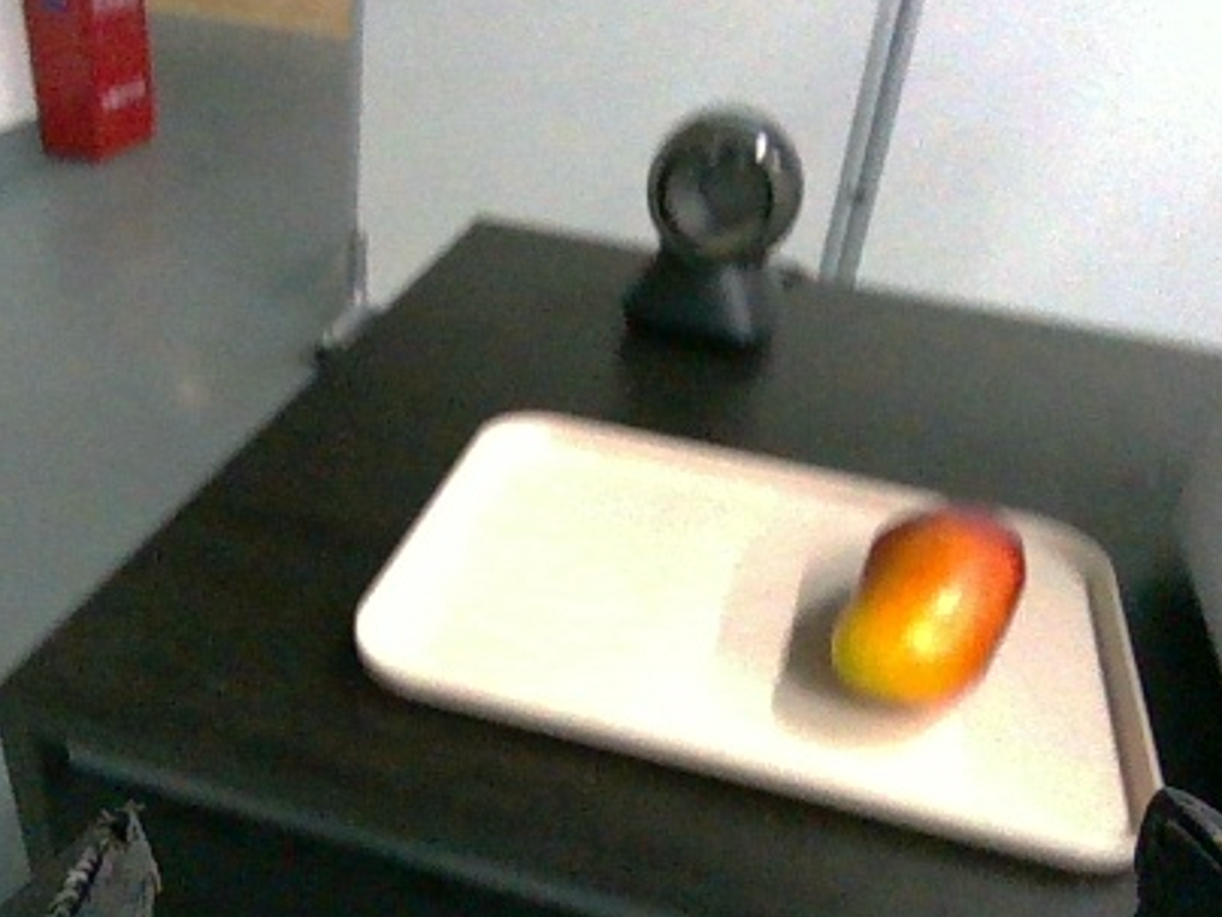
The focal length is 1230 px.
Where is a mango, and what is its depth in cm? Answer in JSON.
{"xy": [930, 609], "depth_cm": 45.0}
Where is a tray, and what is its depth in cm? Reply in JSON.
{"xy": [594, 576], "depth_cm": 53.1}
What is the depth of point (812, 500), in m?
0.599
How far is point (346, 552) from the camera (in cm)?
53.4
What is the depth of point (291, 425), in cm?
62.5
